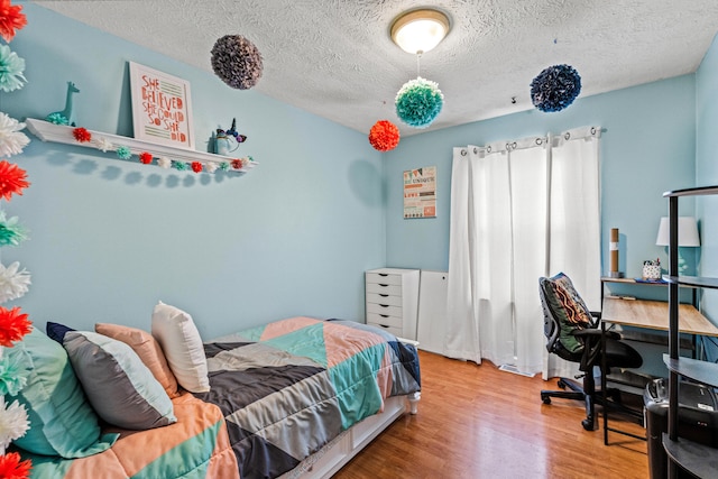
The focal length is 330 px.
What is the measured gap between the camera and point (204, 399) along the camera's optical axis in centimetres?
155

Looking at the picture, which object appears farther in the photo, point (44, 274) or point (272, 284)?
point (272, 284)

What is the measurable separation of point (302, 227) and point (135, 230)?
144cm

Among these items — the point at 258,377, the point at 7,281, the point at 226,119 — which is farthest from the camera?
the point at 226,119

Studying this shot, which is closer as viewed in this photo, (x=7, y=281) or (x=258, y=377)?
(x=7, y=281)

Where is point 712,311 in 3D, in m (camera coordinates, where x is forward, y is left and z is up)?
(2.13, -2.28, -0.46)

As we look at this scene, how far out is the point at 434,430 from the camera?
2287mm

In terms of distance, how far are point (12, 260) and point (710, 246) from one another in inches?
161

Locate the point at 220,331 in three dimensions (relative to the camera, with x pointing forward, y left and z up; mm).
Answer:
(2568, 1076, -714)

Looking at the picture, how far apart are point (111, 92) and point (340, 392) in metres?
2.27

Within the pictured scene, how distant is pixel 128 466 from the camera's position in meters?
1.14

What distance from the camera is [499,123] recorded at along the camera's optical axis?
3420 millimetres

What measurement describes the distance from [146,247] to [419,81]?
2025mm

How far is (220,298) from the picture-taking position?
101 inches

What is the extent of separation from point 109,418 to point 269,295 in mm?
1687

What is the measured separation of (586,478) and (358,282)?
2591 mm

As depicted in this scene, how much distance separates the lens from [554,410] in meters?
2.52

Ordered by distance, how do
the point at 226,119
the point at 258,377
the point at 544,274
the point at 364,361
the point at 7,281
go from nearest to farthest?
the point at 7,281 → the point at 258,377 → the point at 364,361 → the point at 226,119 → the point at 544,274

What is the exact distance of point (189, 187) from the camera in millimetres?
2396

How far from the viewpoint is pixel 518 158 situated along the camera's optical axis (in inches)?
128

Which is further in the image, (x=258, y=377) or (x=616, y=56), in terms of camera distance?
(x=616, y=56)

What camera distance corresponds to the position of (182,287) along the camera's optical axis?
92.4 inches

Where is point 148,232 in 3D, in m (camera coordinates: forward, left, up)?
(2.19, 1.39, 0.04)
